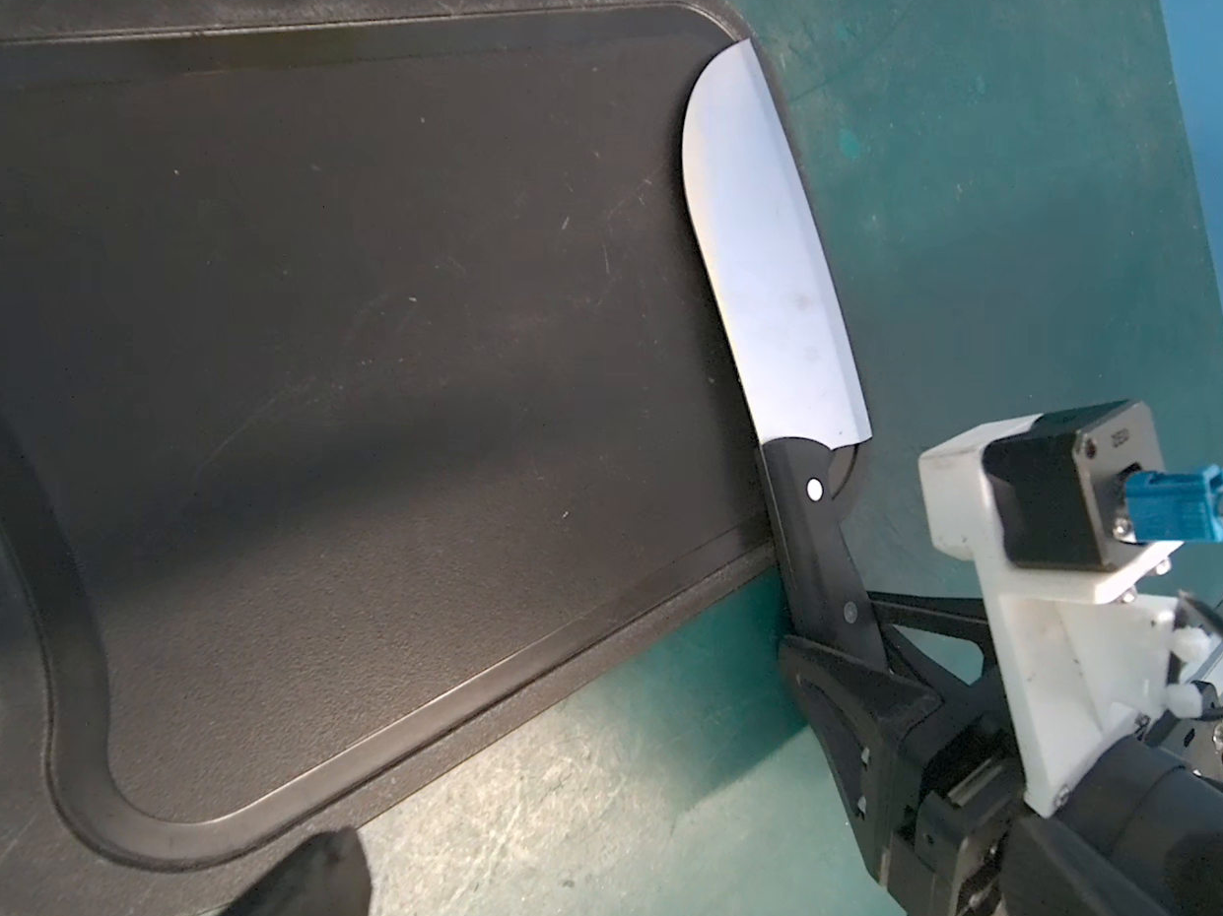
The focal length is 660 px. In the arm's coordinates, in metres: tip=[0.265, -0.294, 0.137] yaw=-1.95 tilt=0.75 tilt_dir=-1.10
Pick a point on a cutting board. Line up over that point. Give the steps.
Cutting board: pixel (267, 382)
Where the gripper would land: (478, 650)
Offset right in the picture ≈ -0.056 m
Offset up in the picture ≈ 0.072 m
Picture right, in the arm's axes = (cos(yaw), sin(yaw)) = (cos(-1.95), sin(-1.95)) = (-0.370, -0.929)
Picture up, in the arm's axes = (-sin(yaw), cos(yaw)) = (0.929, -0.370)
Move = offset right × picture right + offset up × picture up = -0.056 × (-0.370, -0.929) + 0.072 × (0.929, -0.370) = (0.088, 0.025) m
New position = tip + move = (0.265, -0.294) + (0.088, 0.025) = (0.353, -0.269) m
Distance to move = √(0.088² + 0.025²) = 0.091 m
Lined up to begin with (within 0.02 m)? 0.091 ≥ 0.02, so no
